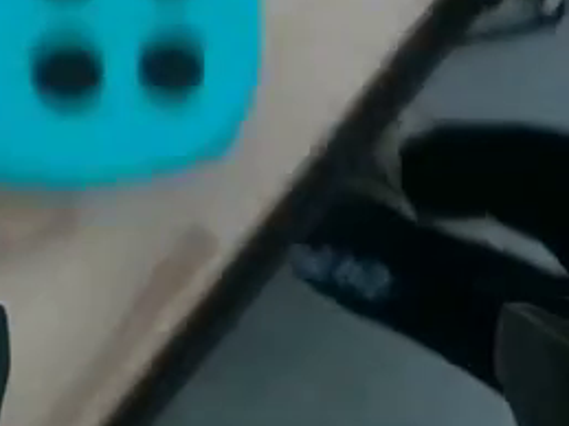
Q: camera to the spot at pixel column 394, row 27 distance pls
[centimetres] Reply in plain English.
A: From the viewpoint of this photo, the spot at pixel column 394, row 27 is 28.9 cm away.
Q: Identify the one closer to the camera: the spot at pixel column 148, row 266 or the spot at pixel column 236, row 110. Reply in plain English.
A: Of the spot at pixel column 148, row 266 and the spot at pixel column 236, row 110, the lower depth value goes to the spot at pixel column 236, row 110.
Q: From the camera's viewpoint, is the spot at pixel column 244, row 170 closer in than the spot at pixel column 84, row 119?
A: No.
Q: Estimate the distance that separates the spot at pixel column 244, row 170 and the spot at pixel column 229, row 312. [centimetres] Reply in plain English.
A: A straight line from the spot at pixel column 244, row 170 to the spot at pixel column 229, row 312 would be 6.0 cm long.
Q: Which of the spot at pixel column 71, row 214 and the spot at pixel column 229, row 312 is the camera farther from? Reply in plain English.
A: Of the pair the spot at pixel column 71, row 214 and the spot at pixel column 229, row 312, the one farther out is the spot at pixel column 229, row 312.
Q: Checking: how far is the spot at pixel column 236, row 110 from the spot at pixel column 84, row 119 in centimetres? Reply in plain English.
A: The vector from the spot at pixel column 236, row 110 to the spot at pixel column 84, row 119 has a length of 4.0 cm.
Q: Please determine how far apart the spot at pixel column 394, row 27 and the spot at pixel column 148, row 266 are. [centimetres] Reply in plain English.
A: The estimated distance from the spot at pixel column 148, row 266 to the spot at pixel column 394, row 27 is 13.5 cm.
